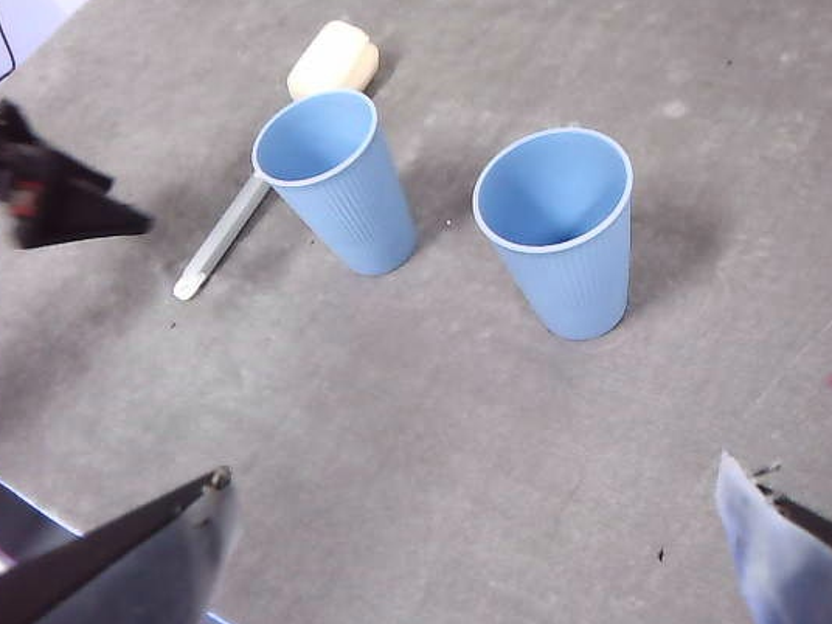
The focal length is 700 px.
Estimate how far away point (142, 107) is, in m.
0.70
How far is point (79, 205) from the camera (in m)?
0.45
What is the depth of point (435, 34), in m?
0.63
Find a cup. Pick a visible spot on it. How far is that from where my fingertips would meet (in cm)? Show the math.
Where the fingertips would meet: at (485, 487), depth ≈ 13.4 cm
Cup: at (323, 154), depth ≈ 47.0 cm
Forward = object depth - fingertip depth = 47.0 - 13.4 = 33.6 cm
Right of the fingertips ≈ -10.9 cm
Down from the fingertips ≈ -15.9 cm
Total distance = √(forward² + right² + down²) = √(33.6² + (-10.9)² + (-15.9)²) = 38.7 cm
